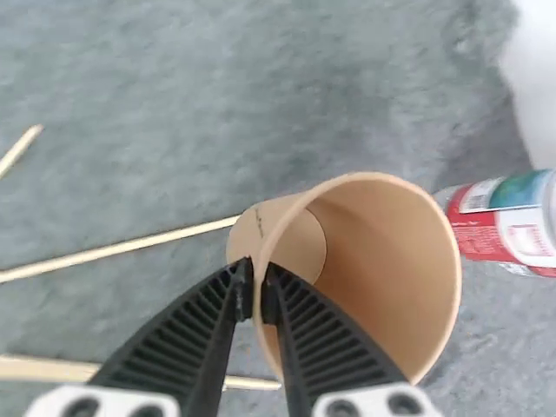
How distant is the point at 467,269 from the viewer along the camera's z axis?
348 mm

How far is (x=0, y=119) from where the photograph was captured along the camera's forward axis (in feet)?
0.872

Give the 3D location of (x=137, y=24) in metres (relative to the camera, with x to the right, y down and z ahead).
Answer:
(-0.111, -0.137, 0.293)

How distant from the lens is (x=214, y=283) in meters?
0.119

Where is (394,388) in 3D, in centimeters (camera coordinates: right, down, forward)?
(2.1, 3.5, 7.7)

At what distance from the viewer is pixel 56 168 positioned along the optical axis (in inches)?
10.72

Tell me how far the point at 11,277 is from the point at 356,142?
0.892 ft

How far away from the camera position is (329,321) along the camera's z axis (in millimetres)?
100

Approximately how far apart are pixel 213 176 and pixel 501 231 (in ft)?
0.666

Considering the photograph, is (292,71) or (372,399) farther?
(292,71)

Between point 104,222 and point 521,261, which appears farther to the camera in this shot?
point 104,222

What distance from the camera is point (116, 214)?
0.280m

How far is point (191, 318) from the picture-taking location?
0.101 metres

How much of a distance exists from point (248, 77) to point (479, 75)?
21.8 cm

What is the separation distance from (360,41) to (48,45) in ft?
0.797

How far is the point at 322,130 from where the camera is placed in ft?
1.065

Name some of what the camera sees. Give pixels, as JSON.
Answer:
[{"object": "paper cup", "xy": [382, 261]}]

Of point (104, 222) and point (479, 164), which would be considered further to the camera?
point (479, 164)
